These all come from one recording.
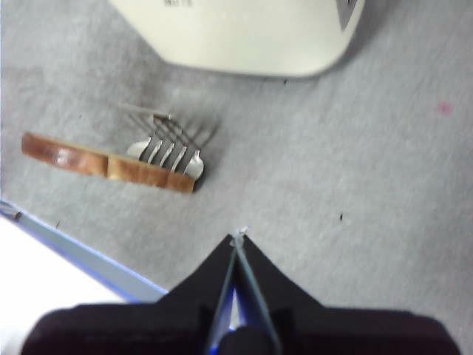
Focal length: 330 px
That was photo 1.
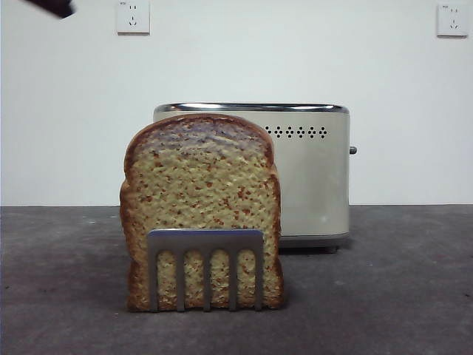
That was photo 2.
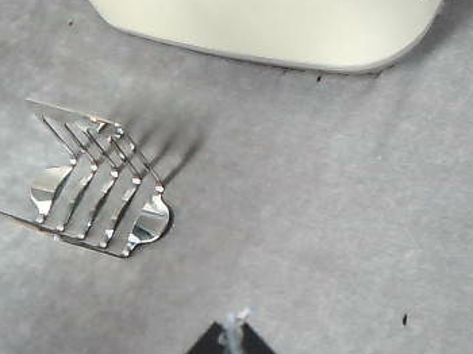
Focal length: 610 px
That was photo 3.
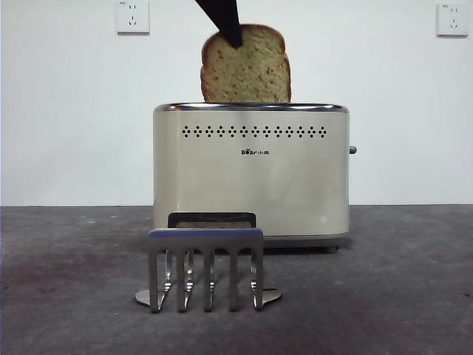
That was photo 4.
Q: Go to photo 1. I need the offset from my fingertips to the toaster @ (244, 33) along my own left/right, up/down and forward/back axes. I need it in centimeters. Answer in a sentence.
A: Go 0.2 cm right, 8.3 cm up and 21.3 cm forward.
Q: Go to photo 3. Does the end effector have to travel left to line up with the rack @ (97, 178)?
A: yes
